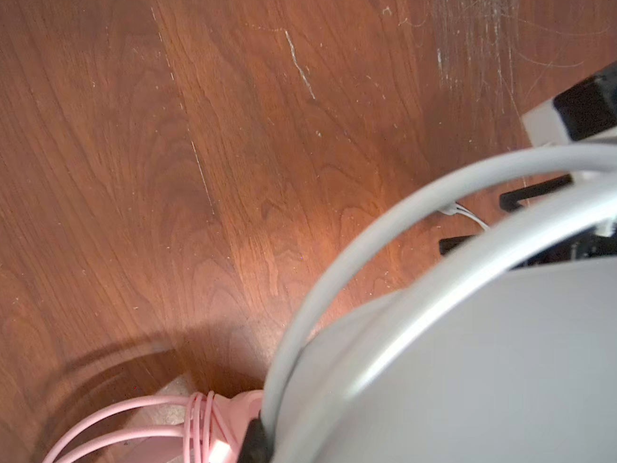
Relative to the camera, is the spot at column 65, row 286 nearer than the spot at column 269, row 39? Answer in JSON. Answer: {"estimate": true}
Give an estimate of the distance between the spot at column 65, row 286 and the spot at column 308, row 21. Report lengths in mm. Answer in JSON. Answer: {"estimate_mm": 263}
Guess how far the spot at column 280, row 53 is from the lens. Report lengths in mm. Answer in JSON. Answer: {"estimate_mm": 257}
